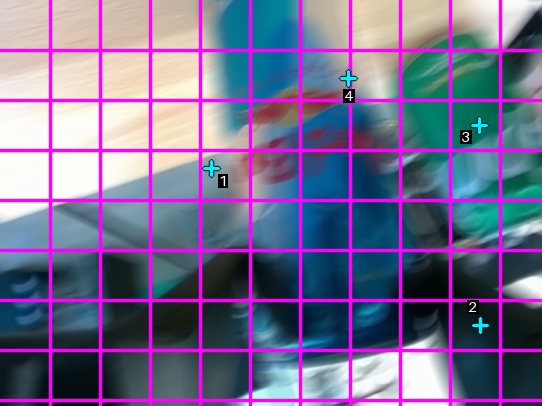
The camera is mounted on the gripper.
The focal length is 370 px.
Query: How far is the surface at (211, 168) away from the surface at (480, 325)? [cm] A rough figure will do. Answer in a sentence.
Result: The surface at (211, 168) and the surface at (480, 325) are 227 cm apart.
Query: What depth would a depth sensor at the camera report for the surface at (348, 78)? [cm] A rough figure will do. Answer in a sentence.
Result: Relative to the camera, the surface at (348, 78) sits at a depth of 11 cm.
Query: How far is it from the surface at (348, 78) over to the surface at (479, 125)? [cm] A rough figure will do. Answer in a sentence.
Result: Between the surface at (348, 78) and the surface at (479, 125), the distance is 12 cm.
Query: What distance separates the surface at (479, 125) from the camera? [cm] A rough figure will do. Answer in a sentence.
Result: The surface at (479, 125) lies at roughly 19 cm from the camera.
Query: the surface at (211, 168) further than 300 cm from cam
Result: No
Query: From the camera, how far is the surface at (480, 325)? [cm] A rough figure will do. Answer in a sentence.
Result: From the lens, the surface at (480, 325) is about 7 cm away.
